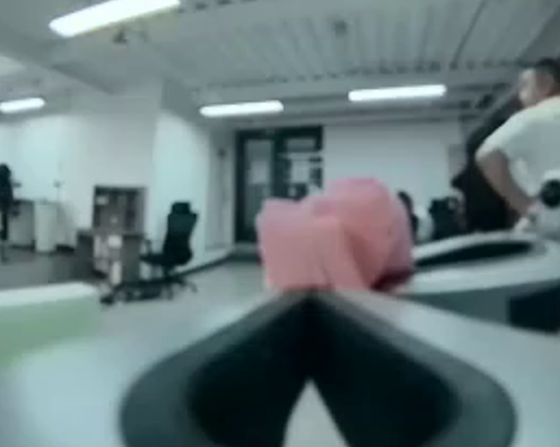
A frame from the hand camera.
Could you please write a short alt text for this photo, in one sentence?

A blurry view past dark gripper jaws of a soft-looking pink item in a bright office-like room.

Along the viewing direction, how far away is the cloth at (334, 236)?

0.13m

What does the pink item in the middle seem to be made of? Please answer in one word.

Fabric

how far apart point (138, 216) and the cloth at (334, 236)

4.28m

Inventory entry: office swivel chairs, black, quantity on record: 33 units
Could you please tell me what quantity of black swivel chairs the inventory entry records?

33 units

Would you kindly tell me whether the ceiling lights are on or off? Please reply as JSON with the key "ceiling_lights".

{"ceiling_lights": "on"}

